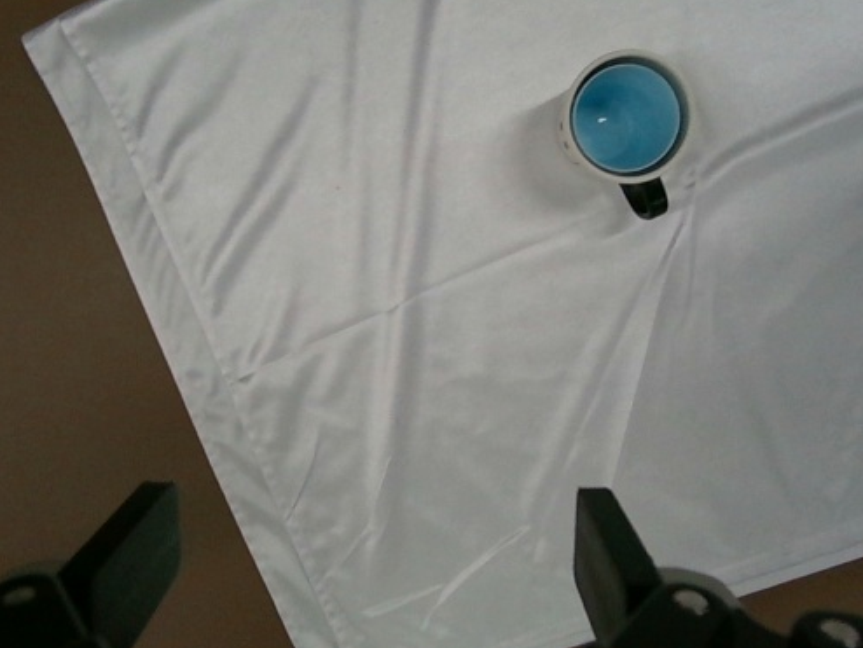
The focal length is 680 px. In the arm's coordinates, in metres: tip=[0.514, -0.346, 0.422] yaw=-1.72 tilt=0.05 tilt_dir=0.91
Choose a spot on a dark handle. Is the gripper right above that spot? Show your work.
Dark handle: pixel (647, 196)
Going straight down, the gripper lands at: (433, 303)
Gap right in the picture ~ 0.163 m
Gap up in the picture ~ 0.086 m
Picture right, in the arm's axes = (cos(yaw), sin(yaw)) = (cos(-1.72), sin(-1.72)) = (-0.149, -0.989)
Picture up, in the arm's axes = (-sin(yaw), cos(yaw)) = (0.989, -0.149)
Move = gap right * picture right + gap up * picture up = 0.163 * (-0.149, -0.989) + 0.086 * (0.989, -0.149) = (0.061, -0.174) m
New position = tip + move = (0.514, -0.346) + (0.061, -0.174) = (0.575, -0.520) m
Distance to move = sqrt(0.061**2 + (-0.174)**2) = 0.184 m
Lined up (within 0.02 m)? 0.184 >= 0.02, so no
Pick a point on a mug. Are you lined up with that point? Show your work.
Mug: pixel (682, 116)
Going straight down, the gripper lands at: (433, 303)
Gap right in the picture ~ 0.184 m
Gap up in the picture ~ 0.143 m
Picture right, in the arm's axes = (cos(yaw), sin(yaw)) = (cos(-1.72), sin(-1.72)) = (-0.149, -0.989)
Picture up, in the arm's axes = (-sin(yaw), cos(yaw)) = (0.989, -0.149)
Move = gap right * picture right + gap up * picture up = 0.184 * (-0.149, -0.989) + 0.143 * (0.989, -0.149) = (0.114, -0.203) m
New position = tip + move = (0.514, -0.346) + (0.114, -0.203) = (0.628, -0.549) m
Distance to move = sqrt(0.114**2 + (-0.203)**2) = 0.233 m
Lined up (within 0.02 m)? 0.233 >= 0.02, so no
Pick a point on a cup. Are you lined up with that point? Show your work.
Cup: pixel (622, 116)
Going straight down, the gripper lands at: (433, 303)
Gap right in the picture ~ 0.144 m
Gap up in the picture ~ 0.145 m
Picture right, in the arm's axes = (cos(yaw), sin(yaw)) = (cos(-1.72), sin(-1.72)) = (-0.149, -0.989)
Picture up, in the arm's axes = (-sin(yaw), cos(yaw)) = (0.989, -0.149)
Move = gap right * picture right + gap up * picture up = 0.144 * (-0.149, -0.989) + 0.145 * (0.989, -0.149) = (0.122, -0.164) m
New position = tip + move = (0.514, -0.346) + (0.122, -0.164) = (0.636, -0.510) m
Distance to move = sqrt(0.122**2 + (-0.164)**2) = 0.204 m
Lined up (within 0.02 m)? 0.204 >= 0.02, so no
